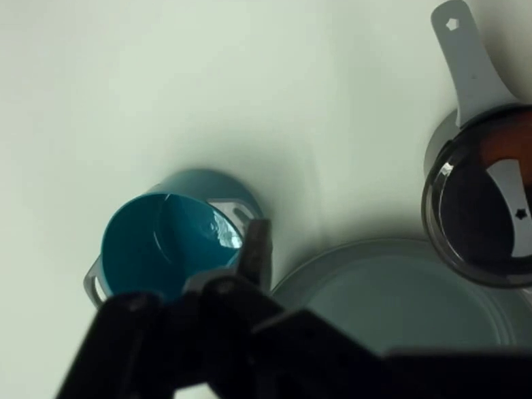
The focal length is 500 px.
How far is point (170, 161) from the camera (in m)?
0.432
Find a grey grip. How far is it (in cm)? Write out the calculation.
Position in the image: (512, 198)
Endpoints: (500, 160), (525, 256)
Size in the image = √((525 - 500)² + (256 - 160)²) = 99 px
Physical size ≈ 6.5 cm
Depth = focal length × physical size / size in the image = 500 × 6.5 / 99 = 32.8 cm
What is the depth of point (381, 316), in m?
0.444
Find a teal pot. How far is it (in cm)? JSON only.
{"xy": [162, 245], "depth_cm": 44.8}
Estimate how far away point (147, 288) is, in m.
0.414
